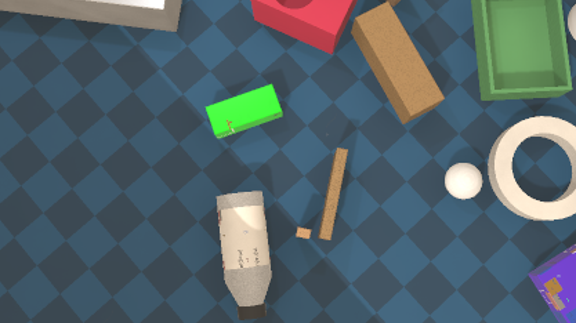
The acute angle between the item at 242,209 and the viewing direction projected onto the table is 2°.
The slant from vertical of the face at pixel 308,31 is 1°.
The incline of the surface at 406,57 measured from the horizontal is 0°.
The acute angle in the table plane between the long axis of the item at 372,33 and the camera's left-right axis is 62°.
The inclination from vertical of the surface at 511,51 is 90°.
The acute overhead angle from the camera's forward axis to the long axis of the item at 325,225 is 16°.
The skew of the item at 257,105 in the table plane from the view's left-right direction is 20°.
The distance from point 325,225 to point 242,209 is 87 mm.
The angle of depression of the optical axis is 83°.
